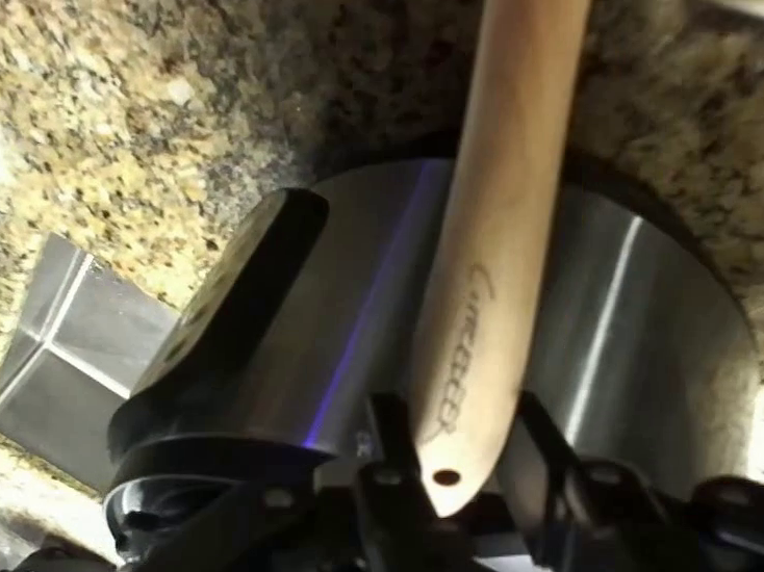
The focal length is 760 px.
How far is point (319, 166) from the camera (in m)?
0.374
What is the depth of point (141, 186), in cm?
43.9
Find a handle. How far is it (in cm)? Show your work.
Location: (479, 309)
Opposite edges: (440, 242), (544, 263)
Span in the image = sqrt((544 - 440)^2 + (263 - 242)^2) = 106 px
Real span ≈ 2.1 cm
Depth = focal length * real span / span in the image = 760 * 2.1 / 106 = 15.1 cm
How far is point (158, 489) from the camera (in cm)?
25.4
